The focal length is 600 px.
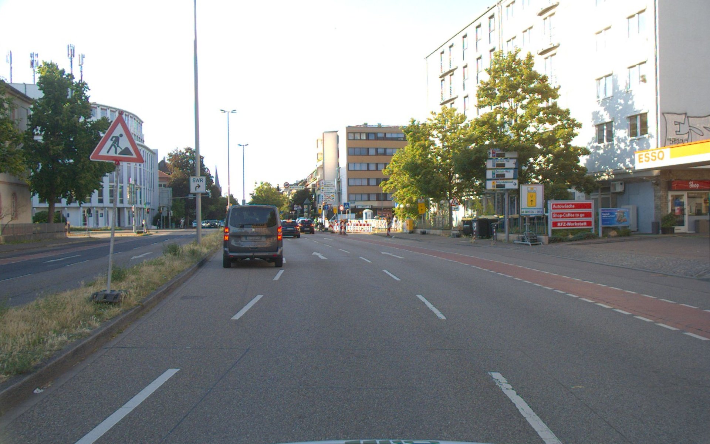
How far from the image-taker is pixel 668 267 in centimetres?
1796

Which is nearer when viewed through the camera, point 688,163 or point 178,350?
point 178,350

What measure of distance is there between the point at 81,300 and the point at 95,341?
257cm

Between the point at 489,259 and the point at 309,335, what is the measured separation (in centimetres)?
1511

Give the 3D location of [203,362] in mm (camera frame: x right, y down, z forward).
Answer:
(-1674, 1457, 6354)

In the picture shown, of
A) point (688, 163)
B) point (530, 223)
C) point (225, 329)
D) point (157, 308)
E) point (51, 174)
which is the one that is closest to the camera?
point (225, 329)

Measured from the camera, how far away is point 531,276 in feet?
51.1

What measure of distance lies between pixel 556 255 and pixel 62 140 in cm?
4879

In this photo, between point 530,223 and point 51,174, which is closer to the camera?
point 530,223

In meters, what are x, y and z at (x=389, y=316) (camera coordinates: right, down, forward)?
(0.45, 1.46, 9.31)

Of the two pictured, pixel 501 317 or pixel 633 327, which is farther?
pixel 501 317

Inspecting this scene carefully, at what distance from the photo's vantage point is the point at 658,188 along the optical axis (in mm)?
32891

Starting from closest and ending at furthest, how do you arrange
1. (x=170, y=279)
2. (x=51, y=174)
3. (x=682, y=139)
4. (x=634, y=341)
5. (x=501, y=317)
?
1. (x=634, y=341)
2. (x=501, y=317)
3. (x=170, y=279)
4. (x=682, y=139)
5. (x=51, y=174)

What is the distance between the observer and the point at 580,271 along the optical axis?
17.4 meters

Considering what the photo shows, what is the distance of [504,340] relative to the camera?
7503 millimetres

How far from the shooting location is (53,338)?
265 inches

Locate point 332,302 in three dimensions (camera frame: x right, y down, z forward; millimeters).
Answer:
(-527, 1464, 10954)

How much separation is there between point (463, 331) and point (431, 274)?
8.25 m

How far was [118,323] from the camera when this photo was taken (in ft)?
26.5

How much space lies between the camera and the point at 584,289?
1273cm

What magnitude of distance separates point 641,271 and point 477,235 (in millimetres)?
24521

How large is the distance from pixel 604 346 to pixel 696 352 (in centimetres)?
98

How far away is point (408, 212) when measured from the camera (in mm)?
63043
